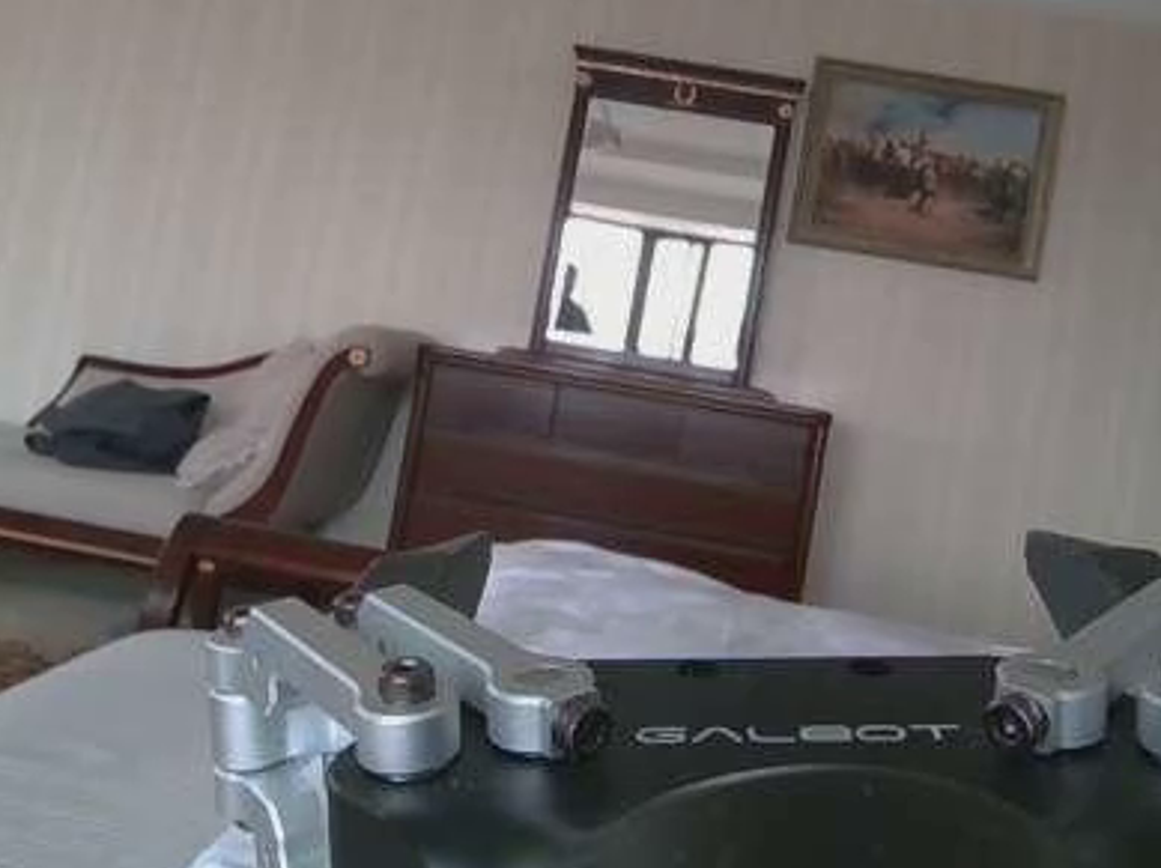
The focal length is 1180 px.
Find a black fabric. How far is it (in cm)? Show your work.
Pixel: (111, 428)
Opposite edges: (39, 417), (199, 432)
Size in the image = sqrt((199 - 39)^2 + (432 - 417)^2) = 161 px
Physical size ≈ 43.4 cm
Depth = focal length * physical size / size in the image = 1180 * 43.4 / 161 = 318.1 cm
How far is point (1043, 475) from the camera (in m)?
3.696
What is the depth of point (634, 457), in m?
3.249
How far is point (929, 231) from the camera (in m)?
3.752
